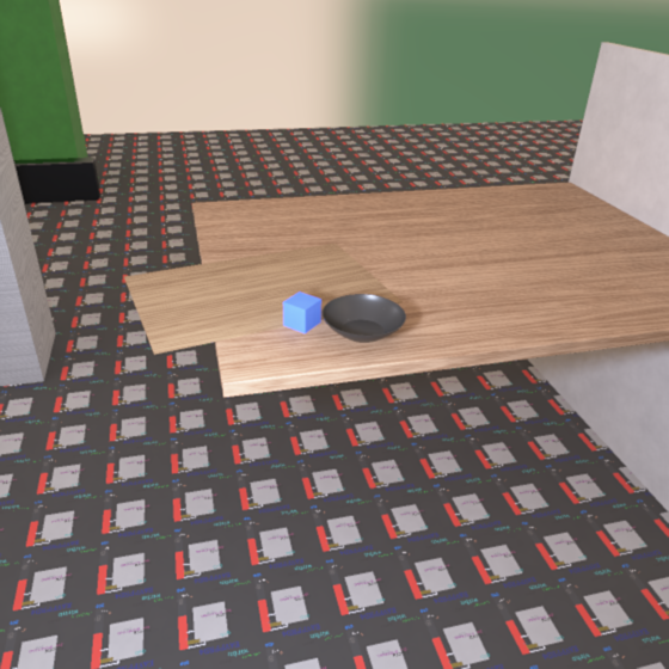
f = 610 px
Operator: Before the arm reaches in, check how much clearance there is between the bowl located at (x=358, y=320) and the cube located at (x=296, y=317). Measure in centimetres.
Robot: 0.8
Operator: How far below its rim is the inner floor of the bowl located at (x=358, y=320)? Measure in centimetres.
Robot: 3.7
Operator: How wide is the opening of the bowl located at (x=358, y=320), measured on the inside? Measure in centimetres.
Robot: 15.4
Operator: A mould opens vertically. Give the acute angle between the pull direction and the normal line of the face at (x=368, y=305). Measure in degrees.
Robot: 46
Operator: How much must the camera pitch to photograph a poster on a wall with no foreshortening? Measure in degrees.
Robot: 32
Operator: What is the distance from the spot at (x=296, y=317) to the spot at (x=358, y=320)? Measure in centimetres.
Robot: 12.8
